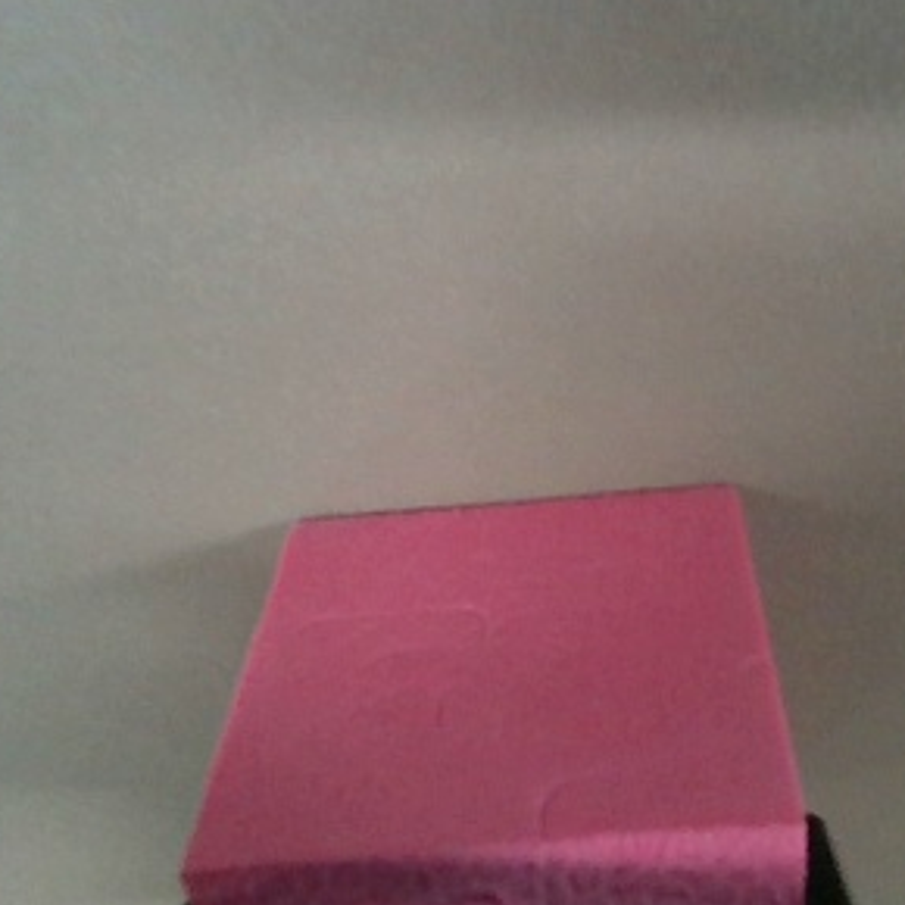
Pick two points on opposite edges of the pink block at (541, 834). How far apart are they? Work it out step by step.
Real size ≈ 6.0 cm
Edges: (195, 834), (803, 834)
Size in the image = 803 − 195 = 608 px
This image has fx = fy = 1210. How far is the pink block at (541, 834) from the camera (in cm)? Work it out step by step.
Distance from the camera = focal length × real size ÷ size in the image = 1210 × 6.0 ÷ 608 = 11.9 cm
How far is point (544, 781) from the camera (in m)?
0.122
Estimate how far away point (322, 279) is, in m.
0.145
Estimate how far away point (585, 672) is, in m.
0.134
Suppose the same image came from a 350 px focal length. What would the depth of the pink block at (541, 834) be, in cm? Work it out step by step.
Distance from the camera = focal length × real size ÷ size in the image = 350 × 6.0 ÷ 608 = 3.5 cm
